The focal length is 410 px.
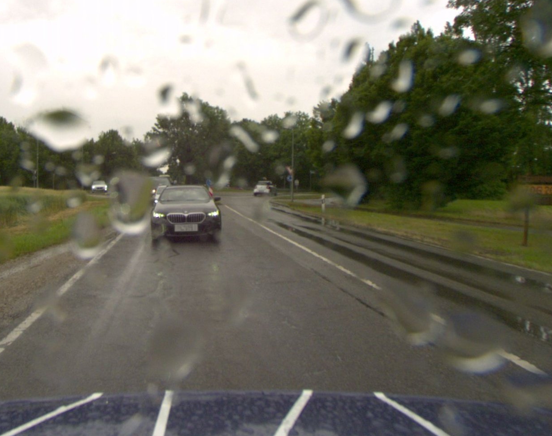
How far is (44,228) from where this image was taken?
43.9ft

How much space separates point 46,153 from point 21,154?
386cm

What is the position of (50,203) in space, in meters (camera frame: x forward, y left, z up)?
(19.91, 12.16, 0.71)

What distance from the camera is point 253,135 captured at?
74.2 meters

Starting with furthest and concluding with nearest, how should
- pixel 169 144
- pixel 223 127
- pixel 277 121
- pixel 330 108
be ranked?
1. pixel 277 121
2. pixel 223 127
3. pixel 169 144
4. pixel 330 108

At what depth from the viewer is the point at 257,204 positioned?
3019cm

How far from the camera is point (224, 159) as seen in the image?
50.2 metres

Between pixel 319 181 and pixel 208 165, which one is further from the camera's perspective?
pixel 319 181

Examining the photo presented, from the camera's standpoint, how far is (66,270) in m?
7.42

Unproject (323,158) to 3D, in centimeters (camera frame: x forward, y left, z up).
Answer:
(3222, -317, 450)

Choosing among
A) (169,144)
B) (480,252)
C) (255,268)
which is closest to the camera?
(255,268)

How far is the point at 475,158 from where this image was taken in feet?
79.2

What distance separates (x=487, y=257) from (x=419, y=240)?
226 cm

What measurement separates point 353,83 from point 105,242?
2735 centimetres

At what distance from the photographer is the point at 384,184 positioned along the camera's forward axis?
29656 mm

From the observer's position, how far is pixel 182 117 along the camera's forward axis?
46.6 meters

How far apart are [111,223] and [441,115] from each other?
17.7m

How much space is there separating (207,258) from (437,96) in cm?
1858

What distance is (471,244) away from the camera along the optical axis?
1286cm

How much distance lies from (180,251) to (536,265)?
7.34 m

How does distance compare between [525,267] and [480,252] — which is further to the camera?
[480,252]

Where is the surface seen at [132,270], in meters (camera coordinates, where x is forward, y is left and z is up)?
(7.44, 2.75, -1.02)

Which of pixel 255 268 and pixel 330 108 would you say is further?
pixel 330 108
